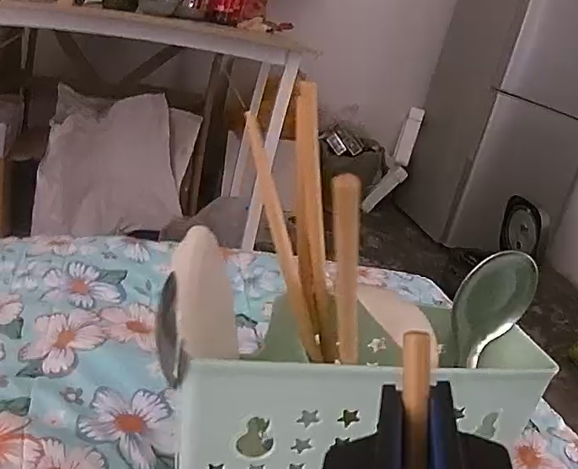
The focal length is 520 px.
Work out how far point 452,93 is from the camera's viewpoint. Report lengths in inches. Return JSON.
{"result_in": 84.9}

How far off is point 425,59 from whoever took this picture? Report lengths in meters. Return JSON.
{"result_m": 2.326}

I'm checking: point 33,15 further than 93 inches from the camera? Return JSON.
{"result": false}

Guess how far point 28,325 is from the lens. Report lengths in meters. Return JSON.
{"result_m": 0.356}

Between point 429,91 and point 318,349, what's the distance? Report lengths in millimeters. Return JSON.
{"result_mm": 2343}

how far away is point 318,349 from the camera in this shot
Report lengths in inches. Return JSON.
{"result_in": 9.3}

